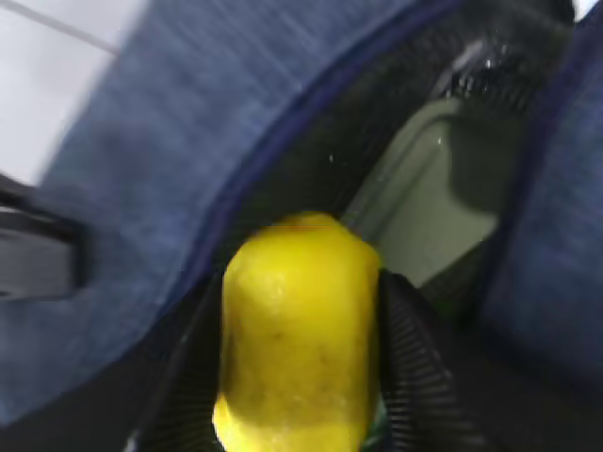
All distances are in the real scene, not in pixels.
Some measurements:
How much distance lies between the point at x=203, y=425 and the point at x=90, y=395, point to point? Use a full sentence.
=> The estimated distance from the point at x=90, y=395 to the point at x=203, y=425 is 33mm.
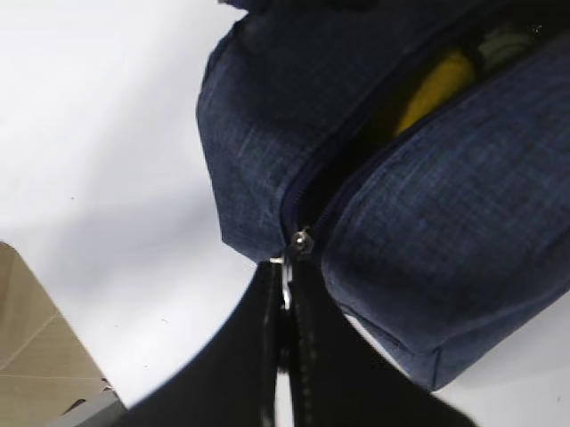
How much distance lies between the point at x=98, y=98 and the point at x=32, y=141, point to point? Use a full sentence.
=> The estimated distance from the point at x=32, y=141 to the point at x=98, y=98 is 63mm.
